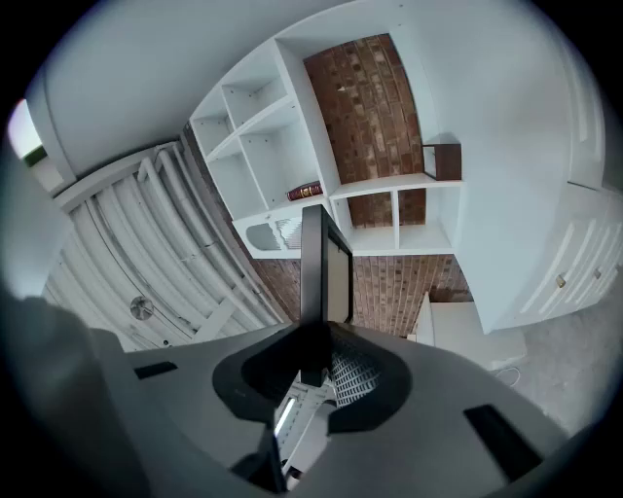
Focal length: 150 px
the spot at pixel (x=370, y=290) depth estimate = 120.8 cm.
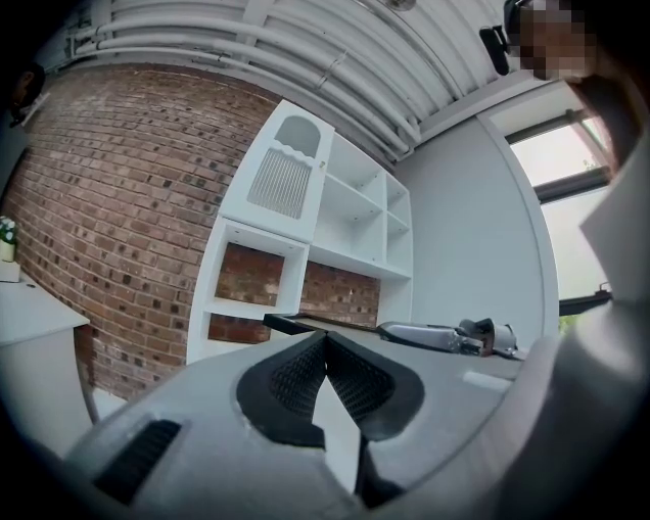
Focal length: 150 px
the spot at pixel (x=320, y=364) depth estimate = 9.5 cm.
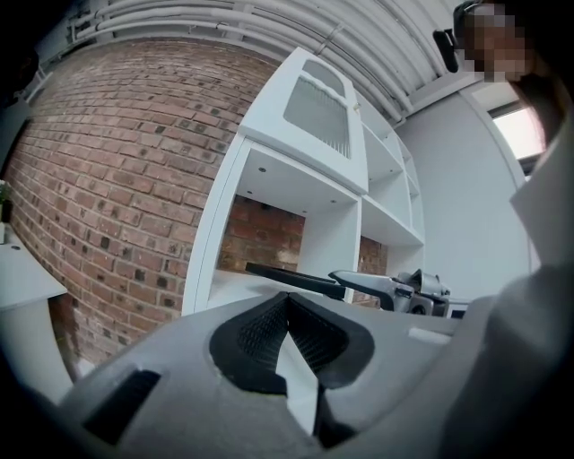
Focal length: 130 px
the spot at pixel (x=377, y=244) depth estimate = 82.8 cm.
